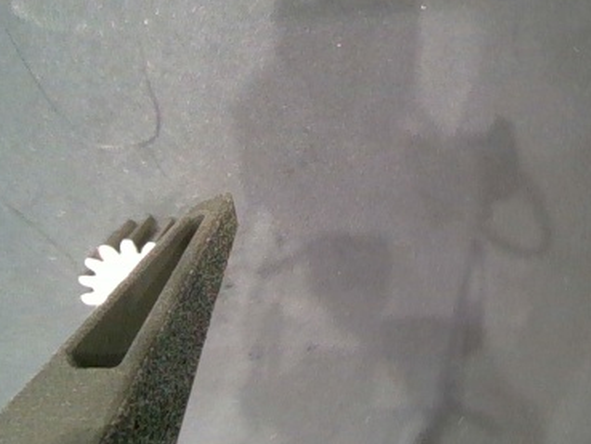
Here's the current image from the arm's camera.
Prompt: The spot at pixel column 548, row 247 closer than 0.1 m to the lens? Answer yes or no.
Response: no

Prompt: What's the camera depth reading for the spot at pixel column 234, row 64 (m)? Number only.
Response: 0.236

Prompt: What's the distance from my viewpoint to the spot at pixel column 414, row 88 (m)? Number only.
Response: 0.233

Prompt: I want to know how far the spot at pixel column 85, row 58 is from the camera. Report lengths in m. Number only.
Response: 0.241

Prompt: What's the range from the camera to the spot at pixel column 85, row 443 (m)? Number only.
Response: 0.070

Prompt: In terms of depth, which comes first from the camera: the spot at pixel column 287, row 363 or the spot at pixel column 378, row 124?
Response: spot at pixel column 378, row 124

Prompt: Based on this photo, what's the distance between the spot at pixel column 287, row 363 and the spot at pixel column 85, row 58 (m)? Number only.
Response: 0.180

